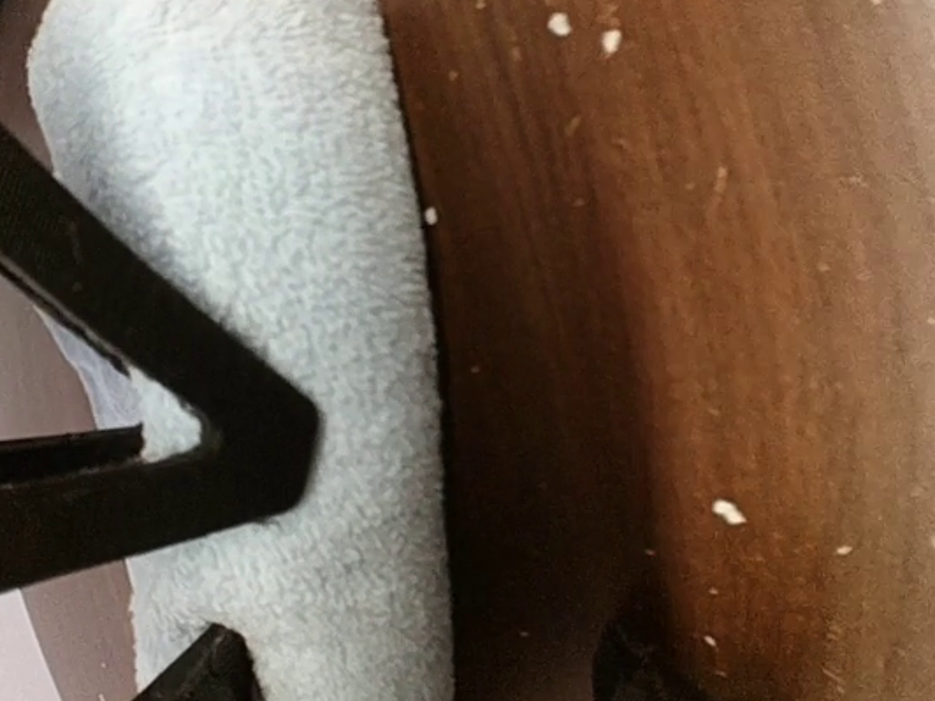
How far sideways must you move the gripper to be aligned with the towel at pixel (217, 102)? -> Something like 2.9cm left.
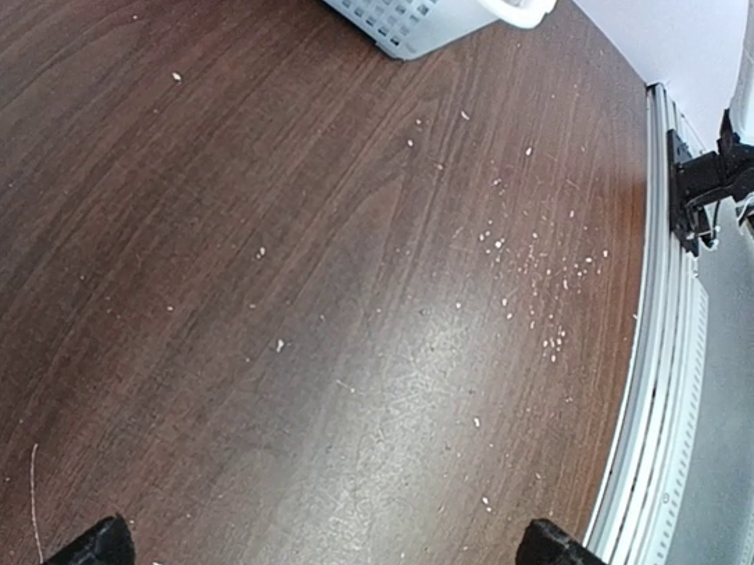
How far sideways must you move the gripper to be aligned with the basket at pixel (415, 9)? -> Something like 5.3cm right.
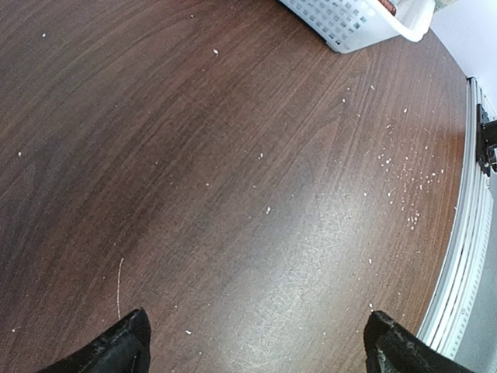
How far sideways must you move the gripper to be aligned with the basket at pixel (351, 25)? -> Something like 9.9cm right.
